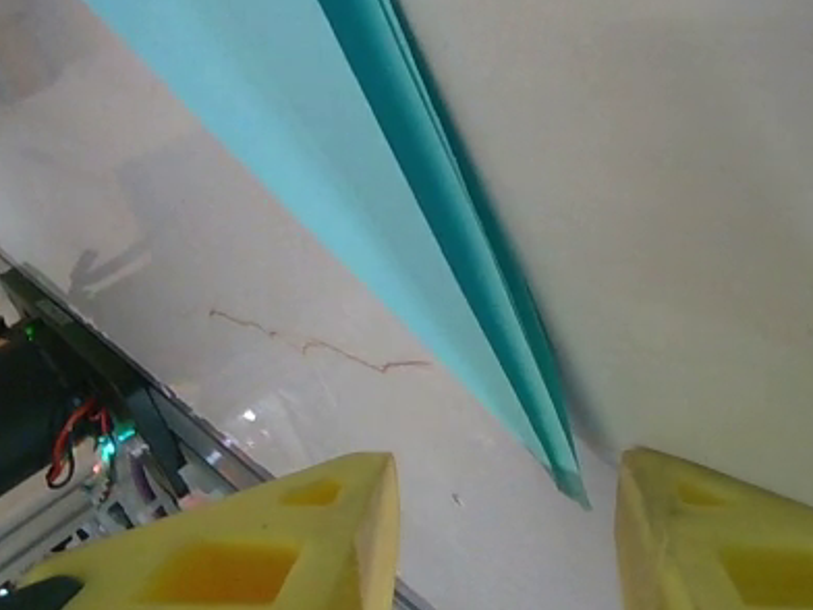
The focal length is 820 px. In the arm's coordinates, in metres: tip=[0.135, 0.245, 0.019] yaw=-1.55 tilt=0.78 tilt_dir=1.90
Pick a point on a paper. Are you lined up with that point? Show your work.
Paper: pixel (552, 453)
Going straight down, the gripper lands at: (554, 446)
Error right in the picture ≈ -0.001 m
Error up in the picture ≈ -0.003 m
Picture right, in the arm's axes = (cos(yaw), sin(yaw)) = (cos(-1.55), sin(-1.55)) = (0.021, -1.000)
Picture up, in the arm's axes = (-sin(yaw), cos(yaw)) = (1.000, 0.021)
Move = error right × picture right + error up × picture up = -0.001 × (0.021, -1.000) + (-0.003) × (1.000, 0.021) = (-0.003, 0.001) m
Target = tip + move = (0.135, 0.245) + (-0.003, 0.001) = (0.132, 0.246) m
Distance to move = √((-0.003)² + 0.001²) = 0.003 m
Lined up (within 0.02 m)? 0.003 < 0.02, so yes
